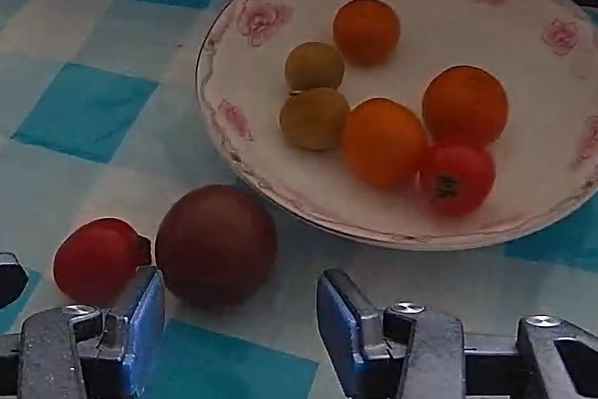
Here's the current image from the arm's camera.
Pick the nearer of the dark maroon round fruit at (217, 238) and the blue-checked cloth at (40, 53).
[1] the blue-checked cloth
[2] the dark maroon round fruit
2
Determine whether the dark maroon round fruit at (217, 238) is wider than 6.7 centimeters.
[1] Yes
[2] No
2
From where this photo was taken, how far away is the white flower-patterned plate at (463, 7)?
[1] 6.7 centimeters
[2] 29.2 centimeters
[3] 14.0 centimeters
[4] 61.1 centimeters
2
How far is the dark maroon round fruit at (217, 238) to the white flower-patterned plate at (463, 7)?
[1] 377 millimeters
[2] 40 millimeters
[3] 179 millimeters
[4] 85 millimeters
3
